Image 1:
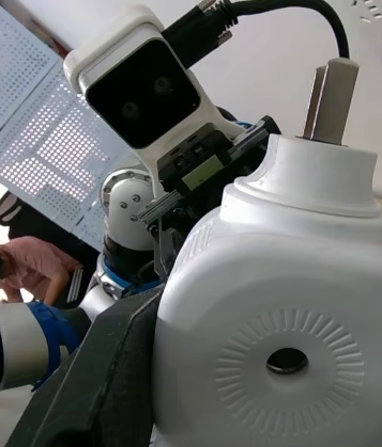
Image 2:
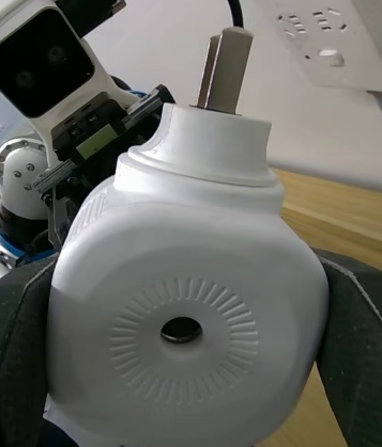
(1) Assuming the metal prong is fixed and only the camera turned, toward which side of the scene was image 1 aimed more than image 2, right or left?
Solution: left
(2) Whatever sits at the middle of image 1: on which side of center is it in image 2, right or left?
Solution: left
